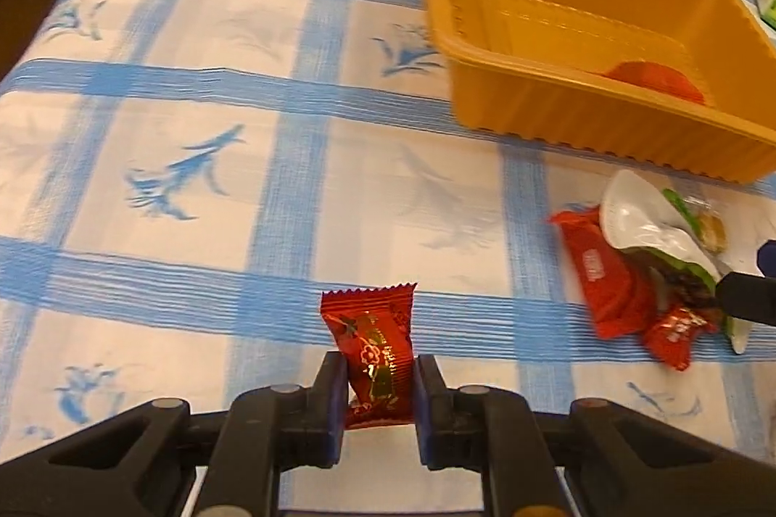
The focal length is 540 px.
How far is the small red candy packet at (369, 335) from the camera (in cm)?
16.0
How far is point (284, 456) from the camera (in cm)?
9.1
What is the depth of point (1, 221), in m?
0.208
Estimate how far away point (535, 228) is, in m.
0.255
